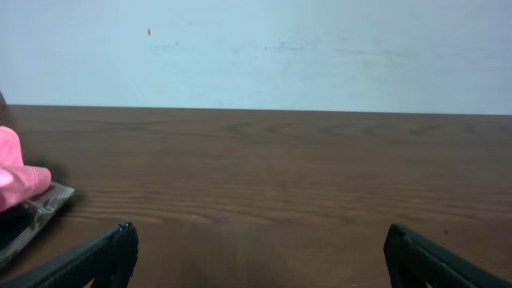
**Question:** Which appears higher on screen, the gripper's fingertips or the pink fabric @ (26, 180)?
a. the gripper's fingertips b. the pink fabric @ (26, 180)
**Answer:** b

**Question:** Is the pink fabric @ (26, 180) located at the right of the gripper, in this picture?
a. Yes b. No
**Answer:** b

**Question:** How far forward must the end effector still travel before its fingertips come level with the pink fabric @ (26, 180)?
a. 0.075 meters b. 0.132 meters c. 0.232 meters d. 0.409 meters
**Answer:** b

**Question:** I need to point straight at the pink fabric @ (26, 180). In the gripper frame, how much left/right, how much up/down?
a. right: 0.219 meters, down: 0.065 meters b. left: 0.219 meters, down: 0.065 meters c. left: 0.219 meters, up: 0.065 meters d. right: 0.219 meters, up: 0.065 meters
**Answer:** b

